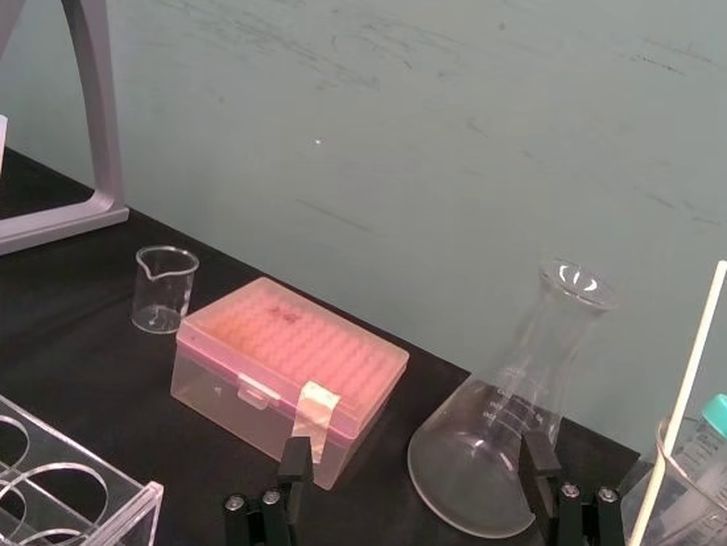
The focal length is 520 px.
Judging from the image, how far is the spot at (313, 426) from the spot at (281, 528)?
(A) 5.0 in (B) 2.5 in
A
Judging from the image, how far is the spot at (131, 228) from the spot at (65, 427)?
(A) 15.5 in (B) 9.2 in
B
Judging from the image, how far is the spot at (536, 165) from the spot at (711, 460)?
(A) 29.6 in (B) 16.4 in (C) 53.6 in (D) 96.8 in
B
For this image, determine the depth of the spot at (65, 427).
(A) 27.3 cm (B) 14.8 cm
A
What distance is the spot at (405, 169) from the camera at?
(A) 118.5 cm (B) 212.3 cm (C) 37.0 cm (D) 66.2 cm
D
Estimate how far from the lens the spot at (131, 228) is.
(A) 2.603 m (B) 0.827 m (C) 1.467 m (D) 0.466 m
D
